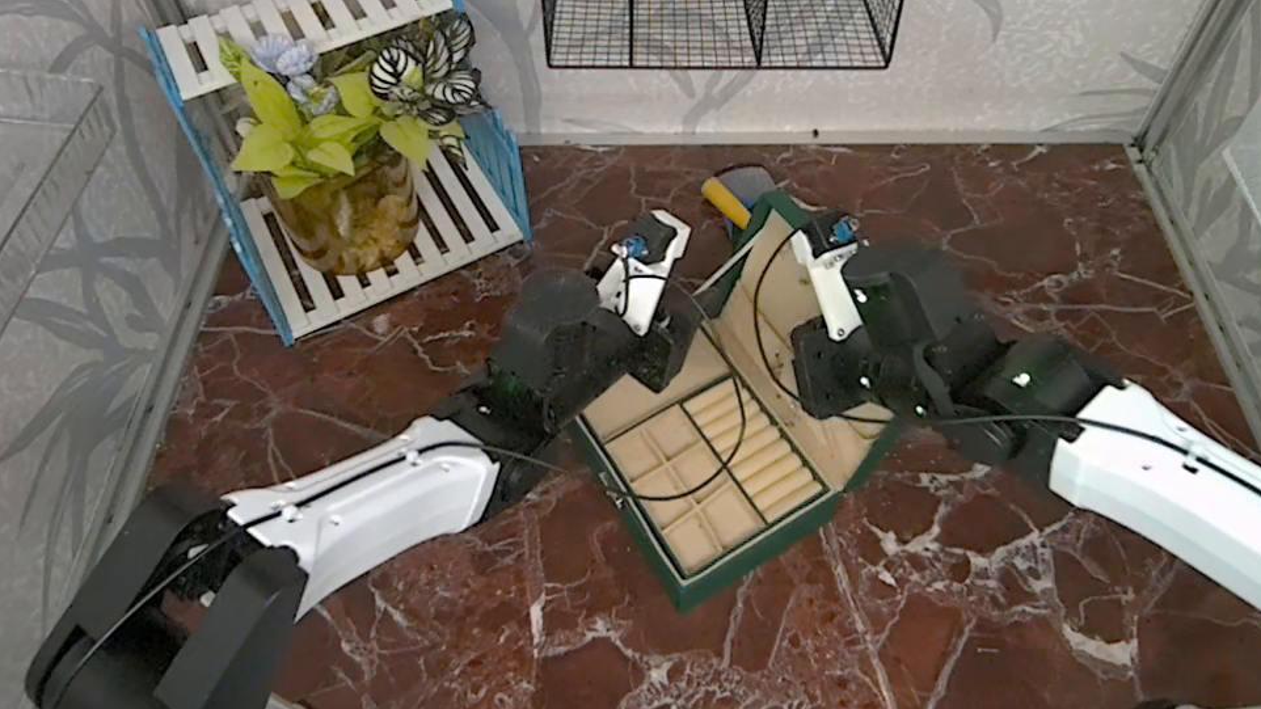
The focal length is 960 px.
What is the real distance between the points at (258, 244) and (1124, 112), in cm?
108.5
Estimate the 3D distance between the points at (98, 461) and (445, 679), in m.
0.447
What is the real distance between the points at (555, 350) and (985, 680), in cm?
49.4
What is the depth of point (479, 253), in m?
1.106
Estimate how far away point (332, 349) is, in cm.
103.9
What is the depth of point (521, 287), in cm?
66.4
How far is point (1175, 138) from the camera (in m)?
1.230
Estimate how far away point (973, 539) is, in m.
0.902
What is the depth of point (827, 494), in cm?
86.9
